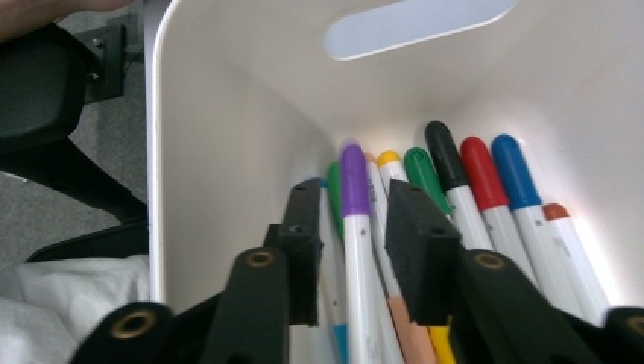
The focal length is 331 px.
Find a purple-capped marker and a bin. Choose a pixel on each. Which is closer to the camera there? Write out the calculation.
Purple-capped marker: pixel (353, 220), depth ≈ 18.0 cm
Bin: pixel (230, 152), depth ≈ 11.9 cm
Depths: 11.9 < 18.0
Closer: bin
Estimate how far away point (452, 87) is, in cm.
18.8
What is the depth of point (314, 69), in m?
0.151
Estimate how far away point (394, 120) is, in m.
0.208
